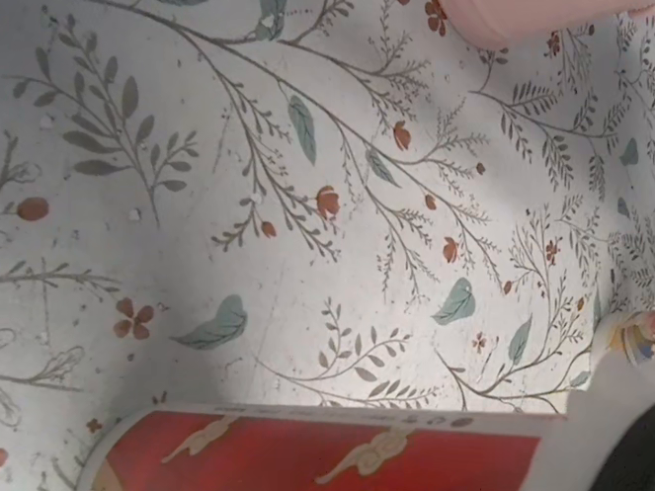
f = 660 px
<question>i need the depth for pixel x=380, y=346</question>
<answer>28.9cm</answer>
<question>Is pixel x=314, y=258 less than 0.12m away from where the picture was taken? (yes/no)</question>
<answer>no</answer>
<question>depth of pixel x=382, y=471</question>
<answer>11.5cm</answer>
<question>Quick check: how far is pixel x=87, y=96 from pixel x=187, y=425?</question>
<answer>9.5cm</answer>
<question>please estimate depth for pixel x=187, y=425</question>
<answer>18.6cm</answer>
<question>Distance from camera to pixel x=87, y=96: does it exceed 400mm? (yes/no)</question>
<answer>no</answer>
